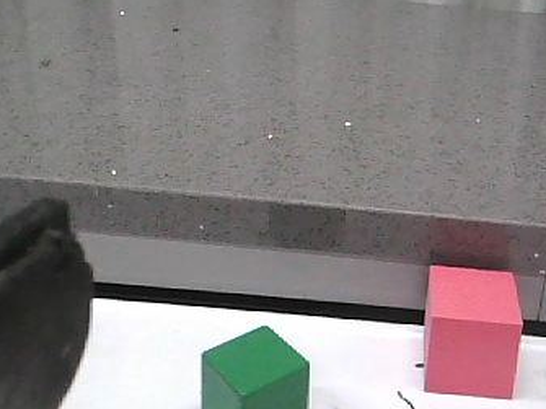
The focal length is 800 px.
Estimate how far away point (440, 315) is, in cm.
52.0
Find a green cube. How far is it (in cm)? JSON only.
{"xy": [255, 375], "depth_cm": 47.1}
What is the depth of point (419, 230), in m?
0.578
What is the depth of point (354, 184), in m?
0.609
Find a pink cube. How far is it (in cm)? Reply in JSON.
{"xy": [471, 323], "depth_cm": 51.7}
